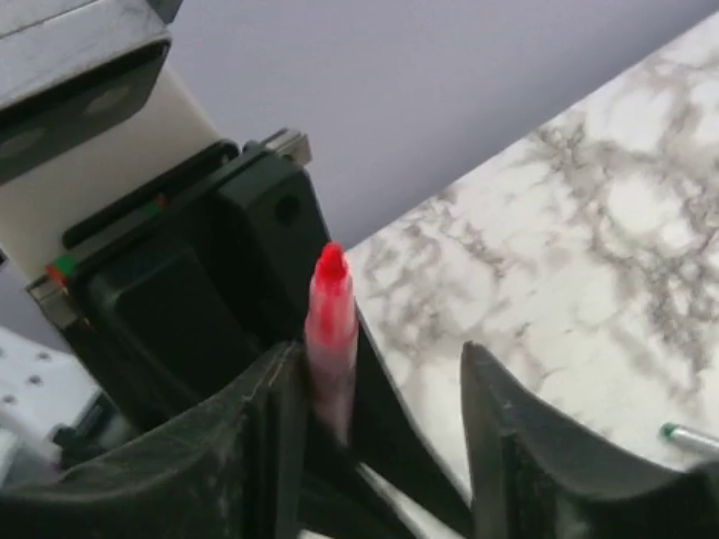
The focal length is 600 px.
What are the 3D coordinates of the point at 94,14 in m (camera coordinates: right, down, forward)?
(-0.044, -0.042, 0.103)

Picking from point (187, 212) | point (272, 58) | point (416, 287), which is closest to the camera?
point (187, 212)

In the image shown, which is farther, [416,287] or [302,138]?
[416,287]

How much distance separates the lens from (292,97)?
2.063ft

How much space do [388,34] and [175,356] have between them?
0.546 meters

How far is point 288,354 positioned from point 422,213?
0.526 m

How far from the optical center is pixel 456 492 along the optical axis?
0.164 m

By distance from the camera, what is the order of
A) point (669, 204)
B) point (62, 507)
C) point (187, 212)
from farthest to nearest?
point (669, 204) → point (187, 212) → point (62, 507)

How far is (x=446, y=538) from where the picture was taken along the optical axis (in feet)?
1.213

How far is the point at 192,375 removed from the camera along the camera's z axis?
0.143m

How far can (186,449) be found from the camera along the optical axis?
0.278 ft

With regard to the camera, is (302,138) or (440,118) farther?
(440,118)

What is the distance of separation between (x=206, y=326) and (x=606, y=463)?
0.321 ft

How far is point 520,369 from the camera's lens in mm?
428

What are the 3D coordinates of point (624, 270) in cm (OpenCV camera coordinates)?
(19.9, 0.0, 43.7)

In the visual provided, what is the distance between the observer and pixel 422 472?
0.533 feet

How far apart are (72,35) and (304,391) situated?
0.088 m

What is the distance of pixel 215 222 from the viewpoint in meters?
0.153

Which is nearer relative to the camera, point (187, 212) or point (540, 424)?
point (540, 424)

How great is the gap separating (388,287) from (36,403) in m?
0.311

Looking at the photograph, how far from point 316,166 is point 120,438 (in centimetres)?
36.5

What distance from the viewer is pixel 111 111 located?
128 millimetres

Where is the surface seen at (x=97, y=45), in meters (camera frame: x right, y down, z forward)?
(-0.043, -0.037, 0.103)
